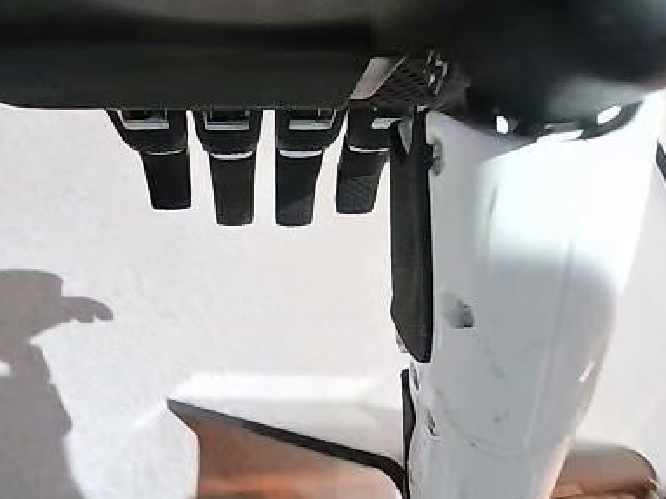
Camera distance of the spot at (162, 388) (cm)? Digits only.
56.4
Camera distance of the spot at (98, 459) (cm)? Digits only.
51.1
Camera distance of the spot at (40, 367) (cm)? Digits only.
49.3
